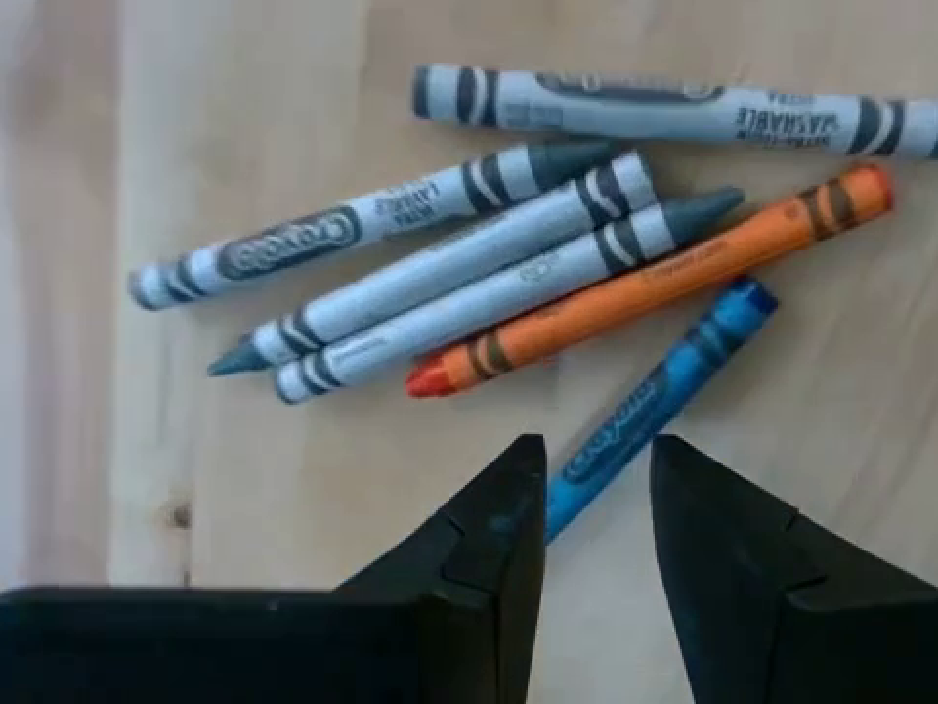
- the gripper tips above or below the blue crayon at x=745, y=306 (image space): below
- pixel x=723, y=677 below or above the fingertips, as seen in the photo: below
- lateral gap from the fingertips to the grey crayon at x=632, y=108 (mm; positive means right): +3
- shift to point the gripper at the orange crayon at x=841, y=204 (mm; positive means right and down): +35, -44
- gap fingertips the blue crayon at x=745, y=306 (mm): 36
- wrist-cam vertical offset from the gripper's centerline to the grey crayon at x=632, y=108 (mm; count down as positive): -58
